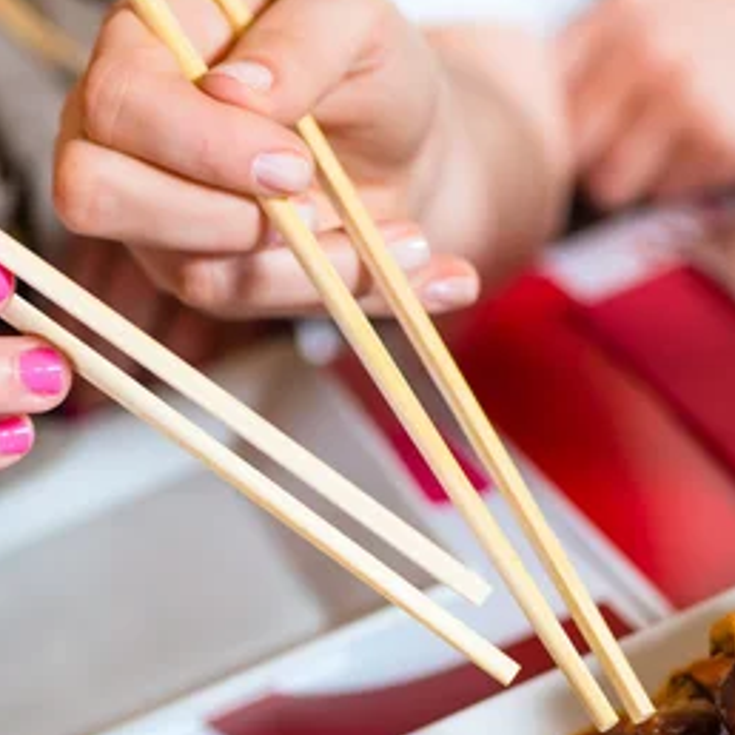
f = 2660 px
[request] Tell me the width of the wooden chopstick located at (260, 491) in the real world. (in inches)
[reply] 0.3
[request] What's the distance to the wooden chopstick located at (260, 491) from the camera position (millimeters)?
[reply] 648
